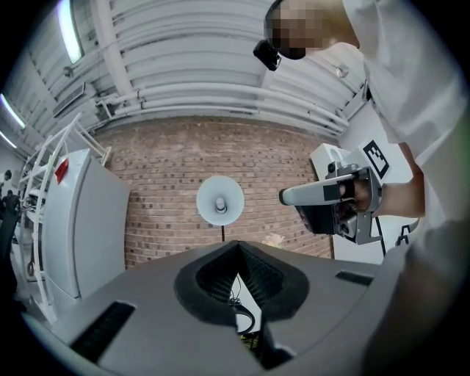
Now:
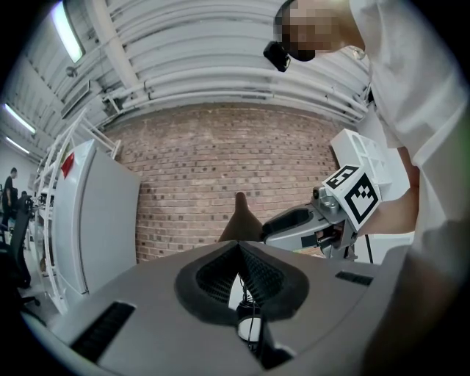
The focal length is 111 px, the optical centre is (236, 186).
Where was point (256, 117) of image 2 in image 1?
[242, 132]
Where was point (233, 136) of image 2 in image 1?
[220, 150]
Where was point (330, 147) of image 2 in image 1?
[309, 160]
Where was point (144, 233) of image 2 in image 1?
[132, 240]
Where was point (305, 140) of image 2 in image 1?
[286, 154]
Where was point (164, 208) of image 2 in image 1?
[152, 217]
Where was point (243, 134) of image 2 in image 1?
[229, 147]
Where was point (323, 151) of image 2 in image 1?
[303, 164]
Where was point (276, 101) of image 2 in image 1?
[261, 117]
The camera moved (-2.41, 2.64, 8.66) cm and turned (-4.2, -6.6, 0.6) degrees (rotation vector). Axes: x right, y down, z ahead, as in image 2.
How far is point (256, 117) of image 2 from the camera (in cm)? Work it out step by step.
Same point in image 1: (242, 132)
Lens distortion: too large to triangulate
Depth ≈ 119.4 cm
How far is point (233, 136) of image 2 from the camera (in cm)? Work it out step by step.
Same point in image 1: (220, 150)
Lens distortion: small
With the camera's turn undone = (220, 150) rotated by (4.2, 6.6, -0.6) degrees = (232, 141)
Shift in y = 141 − 136 = 5 px, too small to triangulate
Depth ≈ 108.1 cm
